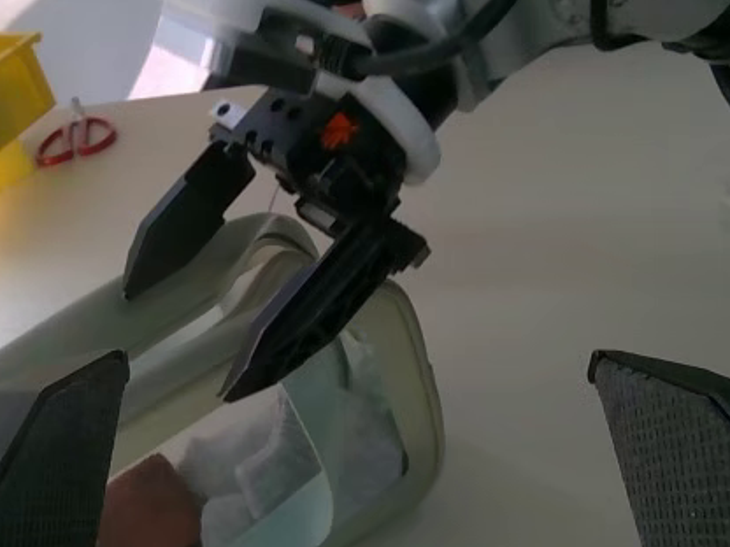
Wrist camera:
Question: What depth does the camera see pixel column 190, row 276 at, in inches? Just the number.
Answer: 11.4

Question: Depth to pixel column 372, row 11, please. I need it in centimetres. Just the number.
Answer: 25.7

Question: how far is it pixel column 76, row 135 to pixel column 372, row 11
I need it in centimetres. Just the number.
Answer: 63.8

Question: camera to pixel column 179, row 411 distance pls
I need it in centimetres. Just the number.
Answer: 24.2

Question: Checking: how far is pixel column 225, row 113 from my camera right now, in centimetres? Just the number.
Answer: 29.3

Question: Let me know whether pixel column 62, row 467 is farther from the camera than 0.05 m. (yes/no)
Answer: Yes.

